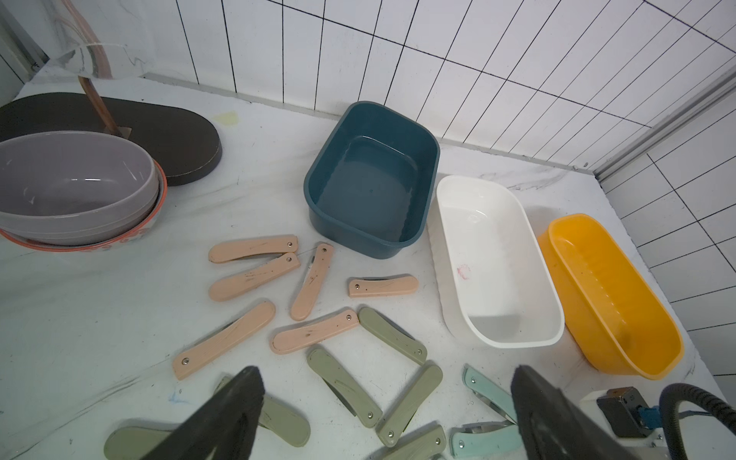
sideways and vertical correction to aim the gripper at the grey ceramic bowl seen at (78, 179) in inches? Number only. Use signs: + is right and up. [-11.9, 0.6]
What is the remaining forward travel for the fingers to reach the grey ceramic bowl in inches? Number only. 7.5
